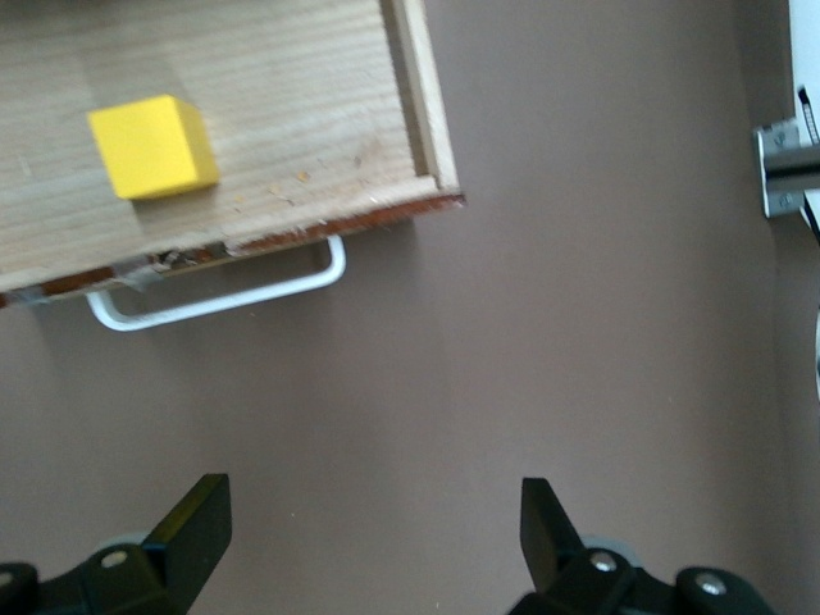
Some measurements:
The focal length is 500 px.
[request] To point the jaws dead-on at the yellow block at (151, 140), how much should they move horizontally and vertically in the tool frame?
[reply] Left by 5.4 inches, up by 5.6 inches.
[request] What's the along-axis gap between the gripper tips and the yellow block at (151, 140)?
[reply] 5.4 inches.
